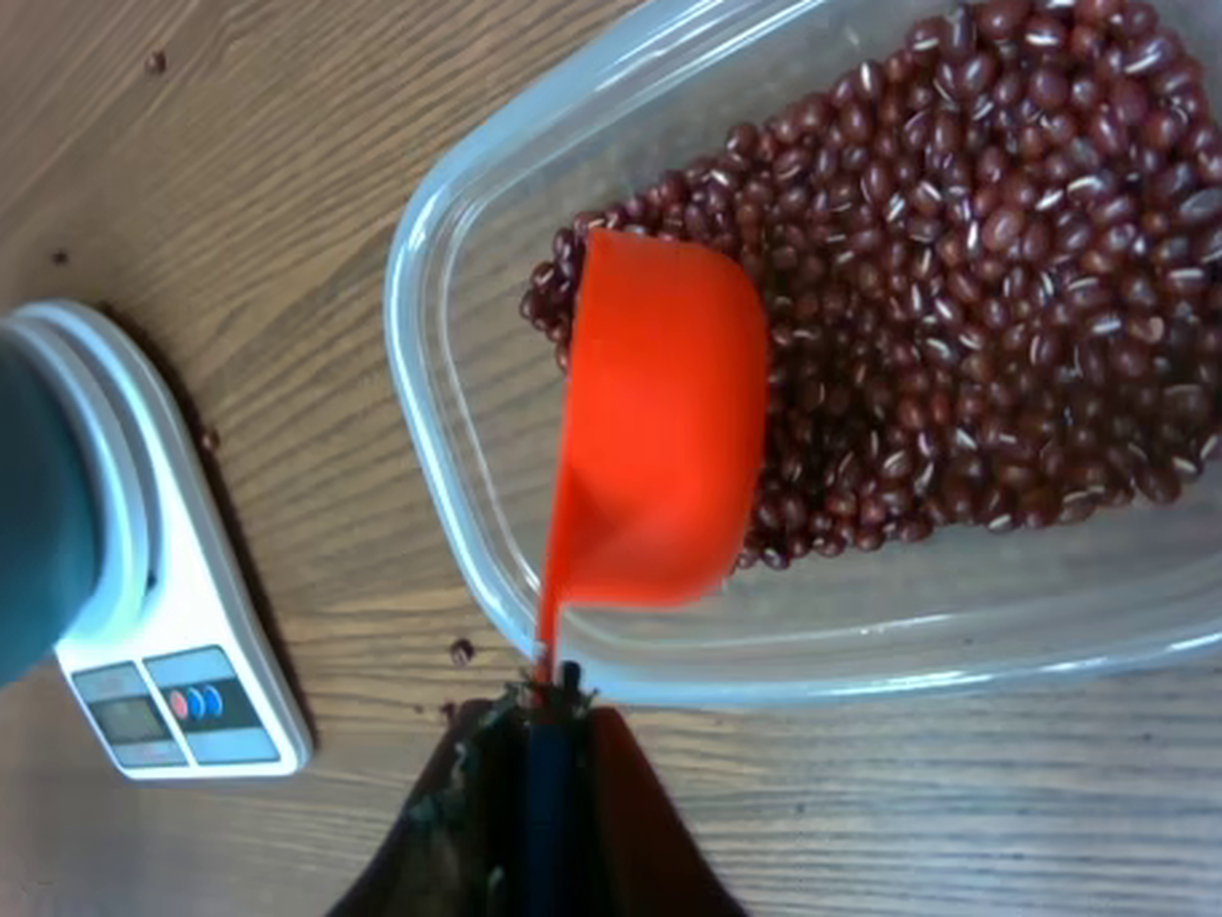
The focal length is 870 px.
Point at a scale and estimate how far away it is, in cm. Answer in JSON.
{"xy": [177, 685], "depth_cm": 37.1}
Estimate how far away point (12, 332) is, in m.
0.338
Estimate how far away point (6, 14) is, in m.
0.366
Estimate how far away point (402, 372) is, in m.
0.183
